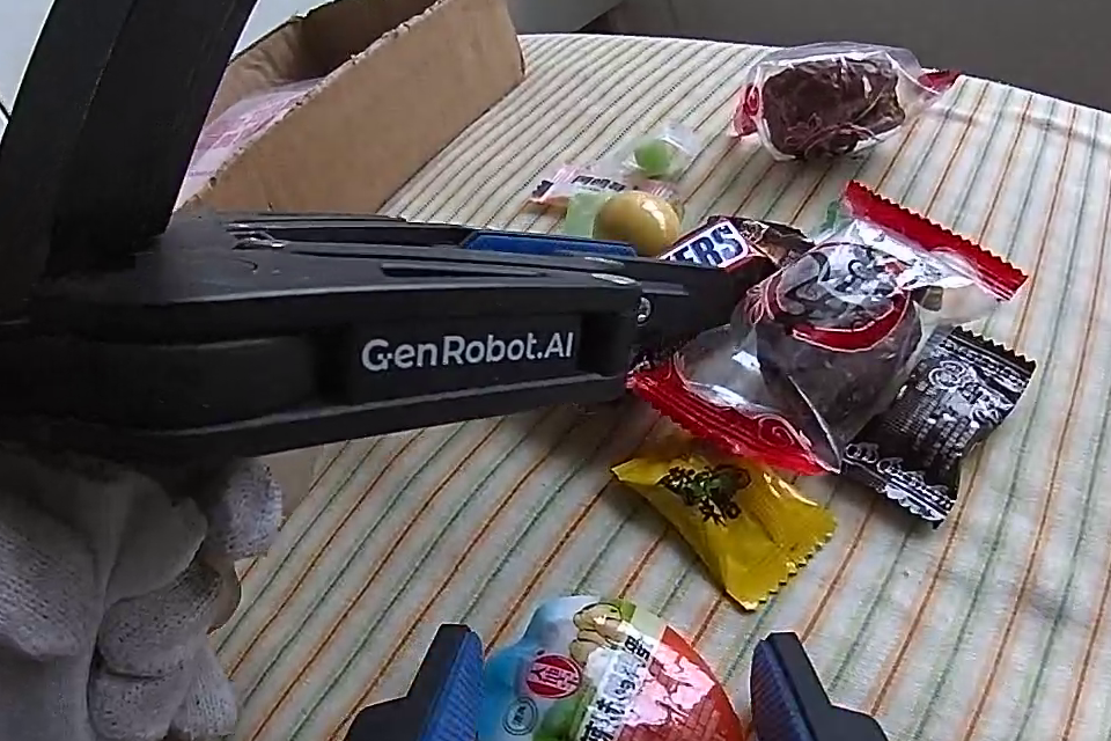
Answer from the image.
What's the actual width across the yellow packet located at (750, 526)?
Roughly 2.2 centimetres.
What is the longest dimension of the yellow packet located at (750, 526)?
Roughly 3.5 centimetres.
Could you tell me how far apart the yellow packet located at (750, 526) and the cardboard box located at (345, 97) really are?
Roughly 21.0 centimetres.
